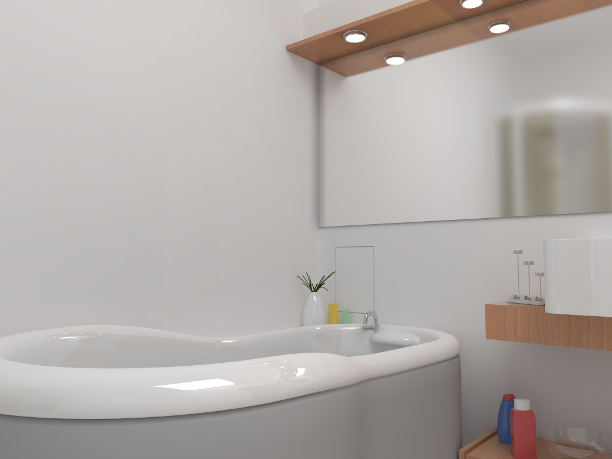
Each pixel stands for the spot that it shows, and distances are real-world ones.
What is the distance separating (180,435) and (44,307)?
0.99 m

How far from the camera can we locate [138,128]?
2.01 metres

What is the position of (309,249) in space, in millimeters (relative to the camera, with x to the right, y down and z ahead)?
(20, 104, 2764)

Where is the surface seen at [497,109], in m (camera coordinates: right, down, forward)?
(0.81, -0.51, 2.23)

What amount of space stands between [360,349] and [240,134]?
112 cm

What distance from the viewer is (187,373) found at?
100cm

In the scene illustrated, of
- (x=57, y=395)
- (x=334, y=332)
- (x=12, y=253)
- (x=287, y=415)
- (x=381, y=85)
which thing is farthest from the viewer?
(x=381, y=85)

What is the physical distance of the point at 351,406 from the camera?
1.31 metres

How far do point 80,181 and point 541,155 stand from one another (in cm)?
174

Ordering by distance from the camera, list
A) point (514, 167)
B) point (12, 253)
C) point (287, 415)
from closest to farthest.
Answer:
point (287, 415), point (12, 253), point (514, 167)

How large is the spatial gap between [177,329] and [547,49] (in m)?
1.85

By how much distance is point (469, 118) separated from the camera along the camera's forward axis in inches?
91.0

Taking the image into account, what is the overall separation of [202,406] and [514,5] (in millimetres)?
2058

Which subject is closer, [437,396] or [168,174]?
[437,396]

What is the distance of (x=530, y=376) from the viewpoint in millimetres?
2106

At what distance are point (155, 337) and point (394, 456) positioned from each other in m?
0.88

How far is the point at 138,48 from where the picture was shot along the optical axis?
6.65 ft

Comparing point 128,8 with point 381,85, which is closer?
point 128,8

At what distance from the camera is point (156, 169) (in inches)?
81.3

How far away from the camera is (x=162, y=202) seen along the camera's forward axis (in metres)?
2.08

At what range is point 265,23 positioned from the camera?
257 cm

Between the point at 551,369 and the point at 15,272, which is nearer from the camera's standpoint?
the point at 15,272

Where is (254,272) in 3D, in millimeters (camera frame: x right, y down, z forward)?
(-236, 198, 2452)
